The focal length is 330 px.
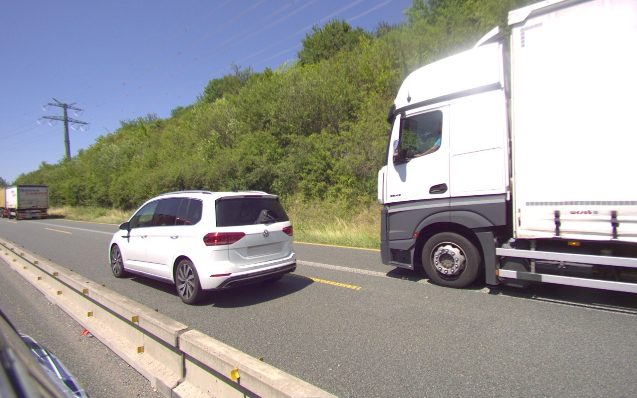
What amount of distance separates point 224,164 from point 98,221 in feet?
52.0

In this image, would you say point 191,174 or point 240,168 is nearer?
point 240,168

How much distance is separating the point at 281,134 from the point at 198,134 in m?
9.25

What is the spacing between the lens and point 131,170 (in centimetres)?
3327

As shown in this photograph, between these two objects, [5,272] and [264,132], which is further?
[264,132]

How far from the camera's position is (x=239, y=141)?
23986 mm

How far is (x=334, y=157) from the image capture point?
16.5 m

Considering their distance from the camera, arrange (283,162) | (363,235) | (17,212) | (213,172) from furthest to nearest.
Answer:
(17,212)
(213,172)
(283,162)
(363,235)

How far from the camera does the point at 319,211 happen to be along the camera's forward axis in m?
3.57

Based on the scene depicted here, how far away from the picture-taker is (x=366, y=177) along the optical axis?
14859 millimetres

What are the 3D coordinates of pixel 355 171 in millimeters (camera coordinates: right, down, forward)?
(1978, -1206, 15615)

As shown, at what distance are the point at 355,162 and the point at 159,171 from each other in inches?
821

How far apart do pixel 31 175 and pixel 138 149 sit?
42.1 m

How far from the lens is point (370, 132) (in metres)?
16.2

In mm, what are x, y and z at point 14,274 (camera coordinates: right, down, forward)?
(-6435, 1597, 7126)

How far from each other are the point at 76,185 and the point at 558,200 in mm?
49002

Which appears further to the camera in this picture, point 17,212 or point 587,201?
point 17,212

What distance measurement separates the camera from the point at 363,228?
156 inches

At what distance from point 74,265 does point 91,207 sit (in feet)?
125

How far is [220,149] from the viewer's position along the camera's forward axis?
23747mm

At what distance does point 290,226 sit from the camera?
3512 mm

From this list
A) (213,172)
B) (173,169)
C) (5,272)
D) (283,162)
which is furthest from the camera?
(173,169)

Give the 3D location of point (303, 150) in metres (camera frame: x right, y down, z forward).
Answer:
(-0.60, -2.72, 19.50)
